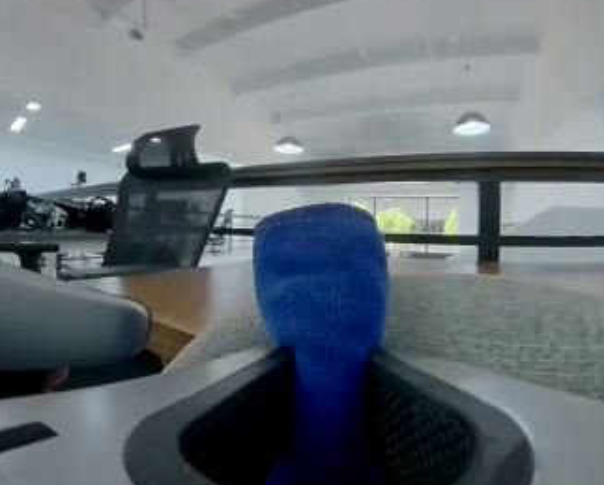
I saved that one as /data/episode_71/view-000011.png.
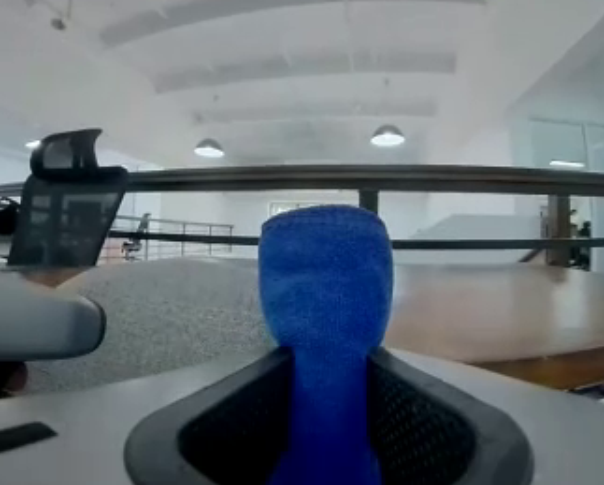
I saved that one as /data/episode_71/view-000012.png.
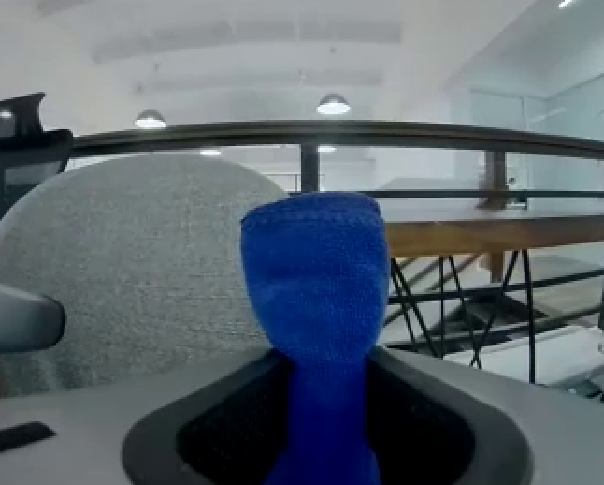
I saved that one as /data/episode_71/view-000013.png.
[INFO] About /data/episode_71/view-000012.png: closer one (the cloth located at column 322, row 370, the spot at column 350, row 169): The cloth located at column 322, row 370.
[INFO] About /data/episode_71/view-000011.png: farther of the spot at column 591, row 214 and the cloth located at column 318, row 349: The spot at column 591, row 214.
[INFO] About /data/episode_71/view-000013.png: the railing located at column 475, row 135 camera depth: 0.80 m.
